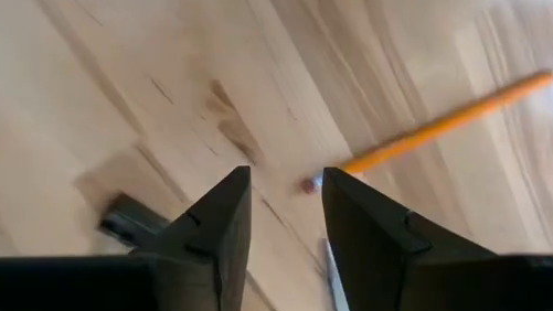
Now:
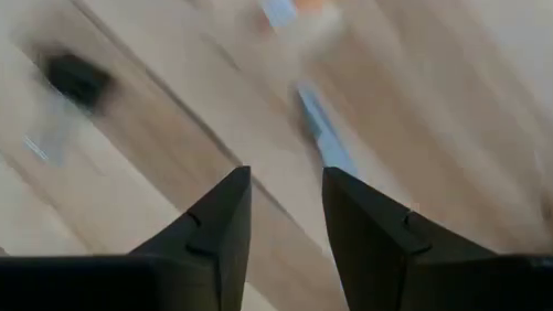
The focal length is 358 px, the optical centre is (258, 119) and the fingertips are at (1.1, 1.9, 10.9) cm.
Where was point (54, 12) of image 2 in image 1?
[123, 161]
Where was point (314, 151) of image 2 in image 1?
[328, 296]
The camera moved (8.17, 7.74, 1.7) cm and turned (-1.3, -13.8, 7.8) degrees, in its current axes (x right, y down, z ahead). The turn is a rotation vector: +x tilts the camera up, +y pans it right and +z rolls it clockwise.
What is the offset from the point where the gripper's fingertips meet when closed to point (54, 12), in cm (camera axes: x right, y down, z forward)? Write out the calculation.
Match in image 1: (123, 161)
Lens distortion: small
Without the rotation = (123, 161) rotated by (1.3, 13.8, -7.8) degrees = (221, 162)
Disparity in x = 221 - 54 = 167 px
Pixels from centre = 221 - 258 = -37 px
Depth = (focal length · move right - pixels from centre · move ahead) / disparity = (358 · 8.17 - (-37) · 1.7) / 167 = (2924.86 - (-62.9)) / 167 = 2987.76 / 167 = 17.9 cm
Right of the camera ≈ -10.4 cm
Down from the camera ≈ -5.4 cm
From the fingertips = (right, down, depth) - fingertips = (-10.4, -5.4, 17.9) - (1.1, 1.9, 10.9) = (-11.5, -7.3, 7.0) cm
Would closing now pinch that exact spot? no
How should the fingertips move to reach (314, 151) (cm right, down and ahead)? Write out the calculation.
Match in image 1: (328, 296)
Lens distortion: small
Without the rotation = (328, 296) rotated by (1.3, 13.8, -7.8) degrees = (448, 283)
Disparity in x = 448 - 314 = 134 px
Pixels from centre = 448 - 258 = 190 px
Depth = (focal length · move right - pixels from centre · move ahead) / disparity = (358 · 8.17 - 190 · 1.7) / 134 = (2924.86 - 323) / 134 = 2601.86 / 134 = 19.4 cm
Right of the camera = (x - centre x) · depth / focal length = (314 - 258) · 19.4 / 358 = 3.0 cm
Down from the camera = (y - centre y) · depth / focal length = (151 - 119) · 19.4 / 358 = 1.7 cm
From the fingertips = (right, down, depth) - fingertips = (3.0, 1.7, 19.4) - (1.1, 1.9, 10.9) = (1.9, -0.2, 8.5) cm
Would closing now pinch that exact spot? no
